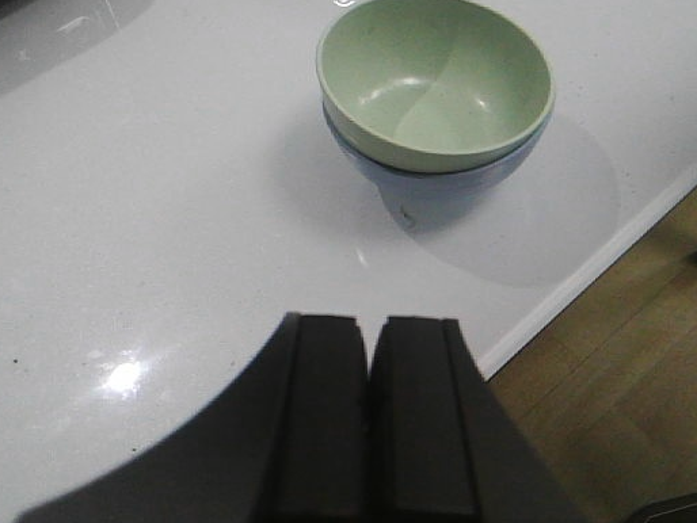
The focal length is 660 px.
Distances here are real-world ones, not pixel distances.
Measured point to point, the spot at pixel <467, 176> and the spot at pixel <604, 386> are 96.4 cm apart.
In camera coordinates, the spot at pixel <52, 109> has a depth of 49.1 cm.
The direct distance between the spot at pixel <289, 42> and the spot at pixel <144, 259> works out to 20.2 cm.
distance from the spot at pixel <654, 468> to the spot at pixel <591, 267> is roughly 88.4 cm
Of the spot at pixel <654, 468> and the spot at pixel <591, 267>, the camera is closer to the spot at pixel <591, 267>.
Between the spot at pixel <604, 386> and the spot at pixel <289, 42>, the object deeper in the scene is the spot at pixel <604, 386>.
Of the spot at pixel <467, 176> and the spot at pixel <144, 259>, nearest the camera position is the spot at pixel <467, 176>.
